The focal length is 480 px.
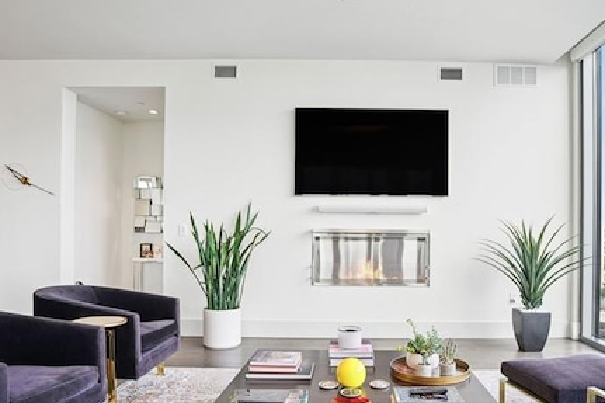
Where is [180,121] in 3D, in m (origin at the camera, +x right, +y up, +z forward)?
(-1.22, 0.80, 5.17)

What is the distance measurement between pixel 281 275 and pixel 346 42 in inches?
92.6

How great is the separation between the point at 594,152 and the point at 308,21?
301cm

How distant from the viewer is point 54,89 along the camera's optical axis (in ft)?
17.6

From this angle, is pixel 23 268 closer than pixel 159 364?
No

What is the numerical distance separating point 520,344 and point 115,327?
11.2 ft

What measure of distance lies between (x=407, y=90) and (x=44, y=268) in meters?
4.18

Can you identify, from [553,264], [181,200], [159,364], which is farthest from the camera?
[181,200]

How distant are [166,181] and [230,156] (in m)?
0.71

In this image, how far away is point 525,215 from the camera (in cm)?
476

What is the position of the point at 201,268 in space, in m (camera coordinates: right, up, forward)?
(-1.03, -0.71, 5.12)

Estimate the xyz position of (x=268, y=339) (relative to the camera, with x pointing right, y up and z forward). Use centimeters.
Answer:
(-33, -139, 483)

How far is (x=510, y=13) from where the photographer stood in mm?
3770

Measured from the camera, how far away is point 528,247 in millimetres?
4406

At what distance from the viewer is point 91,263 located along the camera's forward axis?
19.9ft

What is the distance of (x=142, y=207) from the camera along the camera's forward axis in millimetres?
7017

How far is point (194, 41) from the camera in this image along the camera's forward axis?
4.71 m

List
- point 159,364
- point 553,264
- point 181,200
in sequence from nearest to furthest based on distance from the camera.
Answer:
1. point 159,364
2. point 553,264
3. point 181,200

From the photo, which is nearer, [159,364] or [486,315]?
[159,364]

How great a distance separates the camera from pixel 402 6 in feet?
12.4

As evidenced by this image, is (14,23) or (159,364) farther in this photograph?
(14,23)

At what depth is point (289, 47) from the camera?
15.6 feet

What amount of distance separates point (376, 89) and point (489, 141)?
1275 mm
